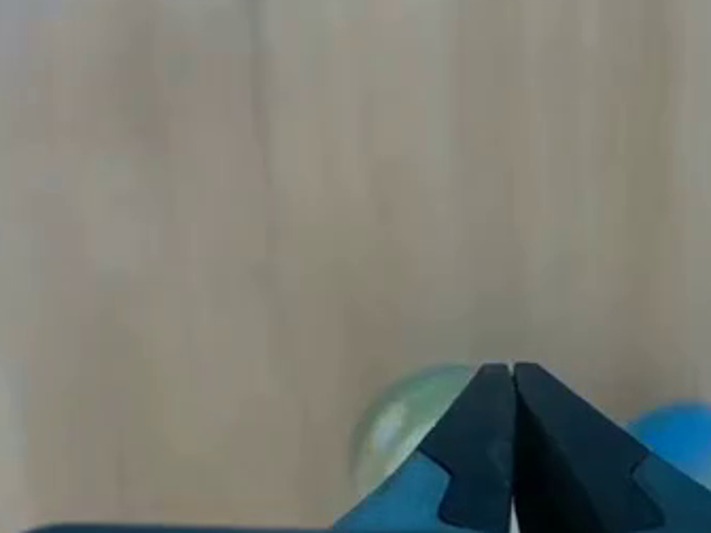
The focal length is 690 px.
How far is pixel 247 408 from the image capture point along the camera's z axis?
38.0 cm

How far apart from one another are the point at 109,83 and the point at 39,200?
0.228 ft

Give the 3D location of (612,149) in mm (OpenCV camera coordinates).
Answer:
(94, -42, 241)

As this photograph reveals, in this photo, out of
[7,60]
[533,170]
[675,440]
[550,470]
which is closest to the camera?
[550,470]

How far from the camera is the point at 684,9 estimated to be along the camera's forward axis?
0.241 m

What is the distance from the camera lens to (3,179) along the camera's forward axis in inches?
14.57

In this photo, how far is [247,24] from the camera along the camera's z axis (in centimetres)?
37.6

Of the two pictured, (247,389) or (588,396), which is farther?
(247,389)

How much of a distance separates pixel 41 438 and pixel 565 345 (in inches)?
10.92

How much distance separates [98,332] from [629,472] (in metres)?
0.348

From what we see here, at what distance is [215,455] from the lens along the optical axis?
0.379m

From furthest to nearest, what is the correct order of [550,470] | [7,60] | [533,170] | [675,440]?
[7,60]
[533,170]
[675,440]
[550,470]

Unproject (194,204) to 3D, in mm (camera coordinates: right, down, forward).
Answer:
(-83, -32, 376)

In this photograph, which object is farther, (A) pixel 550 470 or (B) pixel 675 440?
(B) pixel 675 440

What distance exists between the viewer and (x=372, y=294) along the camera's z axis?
0.773 ft

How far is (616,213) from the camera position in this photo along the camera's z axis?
0.791 ft

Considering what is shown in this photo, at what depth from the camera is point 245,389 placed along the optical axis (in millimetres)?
379

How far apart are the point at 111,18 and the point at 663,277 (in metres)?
0.302

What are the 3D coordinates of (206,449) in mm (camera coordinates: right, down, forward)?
(-78, 98, 379)

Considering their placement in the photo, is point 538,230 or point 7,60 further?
point 7,60

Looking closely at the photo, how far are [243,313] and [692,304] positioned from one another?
0.753ft

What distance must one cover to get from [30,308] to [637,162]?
0.304 meters

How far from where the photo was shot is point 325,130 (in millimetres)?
233
